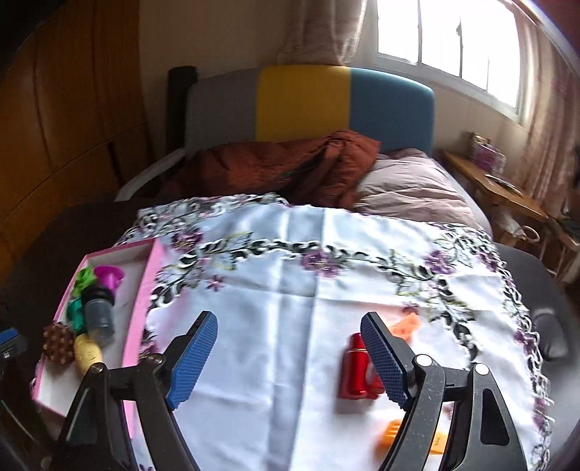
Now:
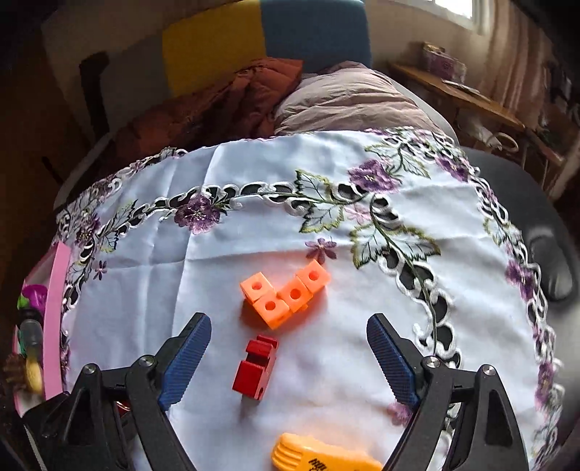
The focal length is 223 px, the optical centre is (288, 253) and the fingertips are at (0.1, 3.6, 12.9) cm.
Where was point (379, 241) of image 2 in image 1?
[442, 307]
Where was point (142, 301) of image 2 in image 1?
[272, 321]
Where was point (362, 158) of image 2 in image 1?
[431, 248]
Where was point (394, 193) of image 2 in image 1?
[450, 276]
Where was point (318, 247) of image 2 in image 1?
[408, 306]
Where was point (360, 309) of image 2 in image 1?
[430, 347]
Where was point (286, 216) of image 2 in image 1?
[386, 281]
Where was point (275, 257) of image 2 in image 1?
[382, 307]
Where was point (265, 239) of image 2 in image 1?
[374, 294]
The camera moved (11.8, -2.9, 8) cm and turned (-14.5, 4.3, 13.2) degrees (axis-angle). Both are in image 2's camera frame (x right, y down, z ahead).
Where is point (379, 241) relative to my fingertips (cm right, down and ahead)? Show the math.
Match in image 1: (442, 307)
Lens distortion: too large to triangulate
Depth by eye ≈ 19.6 cm
Right of the camera ≈ 8.5 cm
Down from the camera ≈ -1.1 cm
Offset = (right, down, depth) - fingertips = (8.5, -1.1, 19.6) - (0.1, 3.6, 12.9) = (8.4, -4.7, 6.7) cm
Between the fingers? no
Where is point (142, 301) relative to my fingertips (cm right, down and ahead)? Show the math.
Match in image 1: (272, 321)
Lens distortion: too large to triangulate
Depth by eye ≈ 18.2 cm
Right of the camera ≈ -14.4 cm
Down from the camera ≈ 4.7 cm
Offset = (right, down, depth) - fingertips = (-14.4, 4.7, 18.2) - (0.1, 3.6, 12.9) = (-14.5, 1.1, 5.3) cm
Between the fingers? no
